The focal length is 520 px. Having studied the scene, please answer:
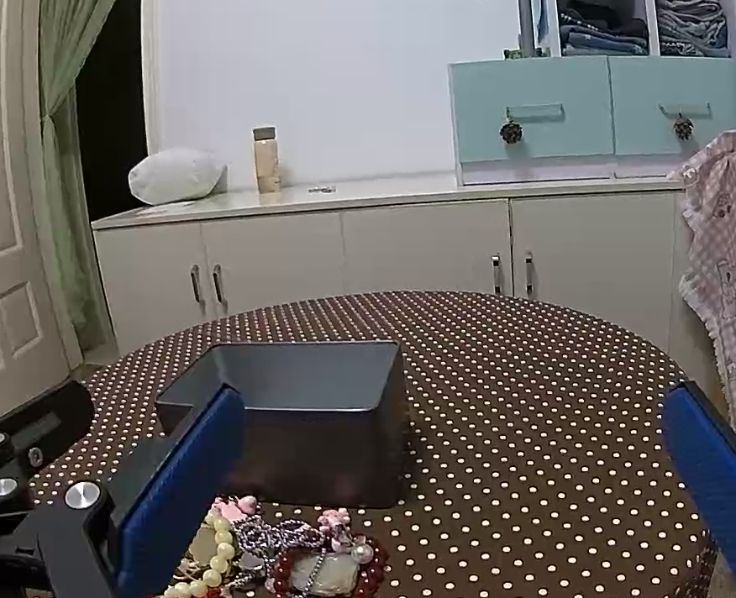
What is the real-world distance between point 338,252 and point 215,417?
1080 mm

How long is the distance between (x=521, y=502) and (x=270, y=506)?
146 millimetres

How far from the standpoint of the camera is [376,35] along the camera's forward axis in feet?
4.68

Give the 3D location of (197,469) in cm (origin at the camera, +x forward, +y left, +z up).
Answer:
(9.5, 3.4, -3.3)

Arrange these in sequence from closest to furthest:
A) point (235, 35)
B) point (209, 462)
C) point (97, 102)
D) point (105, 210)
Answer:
point (209, 462), point (235, 35), point (97, 102), point (105, 210)

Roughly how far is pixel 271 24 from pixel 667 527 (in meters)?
1.69

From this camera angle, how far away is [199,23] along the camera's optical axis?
155.2cm

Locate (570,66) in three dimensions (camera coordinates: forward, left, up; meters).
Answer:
(1.015, -0.441, 0.518)

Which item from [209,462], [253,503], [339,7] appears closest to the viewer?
[209,462]

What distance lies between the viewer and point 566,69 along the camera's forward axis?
40.12 inches

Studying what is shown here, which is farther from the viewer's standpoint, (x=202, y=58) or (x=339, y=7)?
(x=202, y=58)

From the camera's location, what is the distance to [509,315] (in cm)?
54.0

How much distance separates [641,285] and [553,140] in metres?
0.39

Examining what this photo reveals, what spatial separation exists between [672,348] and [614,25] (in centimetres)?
79.0

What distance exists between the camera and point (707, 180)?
0.91 m

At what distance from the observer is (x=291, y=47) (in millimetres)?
1501

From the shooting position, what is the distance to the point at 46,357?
6.667 feet

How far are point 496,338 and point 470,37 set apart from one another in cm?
119.9

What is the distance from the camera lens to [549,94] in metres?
1.05

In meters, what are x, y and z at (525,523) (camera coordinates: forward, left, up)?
(0.251, -0.079, -0.122)

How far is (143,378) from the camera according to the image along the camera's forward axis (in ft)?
1.58

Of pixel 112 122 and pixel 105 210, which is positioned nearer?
pixel 112 122

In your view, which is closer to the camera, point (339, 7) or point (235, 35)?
point (339, 7)
